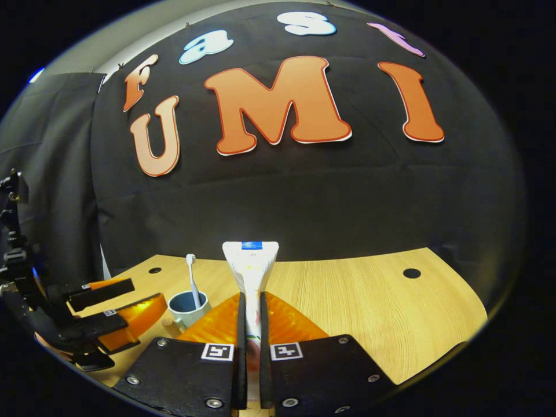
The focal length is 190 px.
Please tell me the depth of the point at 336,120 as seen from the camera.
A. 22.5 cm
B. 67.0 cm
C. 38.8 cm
C
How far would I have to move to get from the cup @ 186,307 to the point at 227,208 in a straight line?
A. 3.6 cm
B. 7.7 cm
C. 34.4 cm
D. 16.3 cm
C
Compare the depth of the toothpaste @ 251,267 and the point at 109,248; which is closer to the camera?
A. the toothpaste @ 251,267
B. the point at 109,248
A
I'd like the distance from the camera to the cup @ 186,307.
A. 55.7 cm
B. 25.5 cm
B
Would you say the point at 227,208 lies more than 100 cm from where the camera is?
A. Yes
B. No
B
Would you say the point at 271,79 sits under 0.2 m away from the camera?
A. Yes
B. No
B
